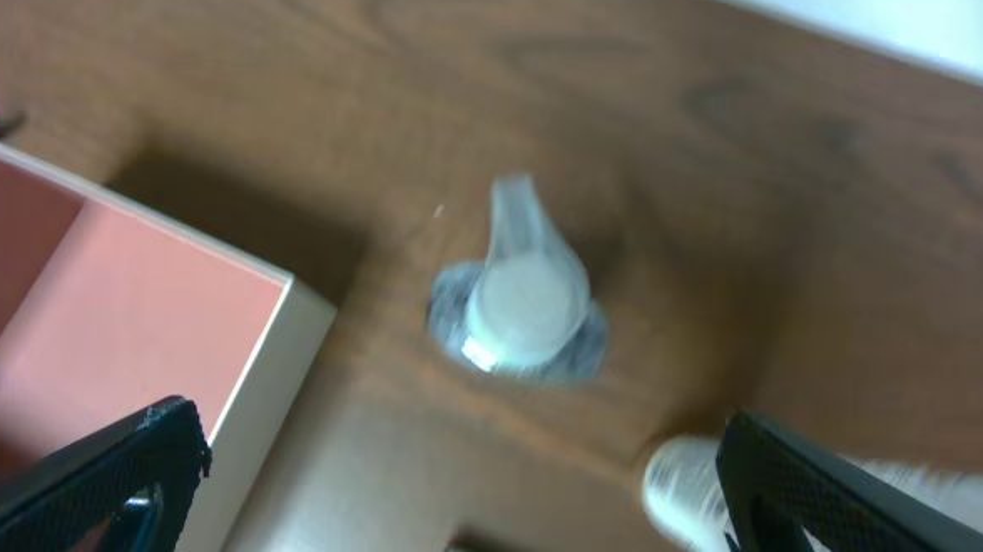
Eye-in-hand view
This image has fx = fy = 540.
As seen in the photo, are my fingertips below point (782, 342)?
yes
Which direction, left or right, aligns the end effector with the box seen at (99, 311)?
left
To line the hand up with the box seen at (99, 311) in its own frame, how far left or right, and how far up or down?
left by 8.9 in, then down by 4.2 in
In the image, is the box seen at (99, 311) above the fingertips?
yes
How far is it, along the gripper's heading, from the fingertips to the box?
about 8.7 in
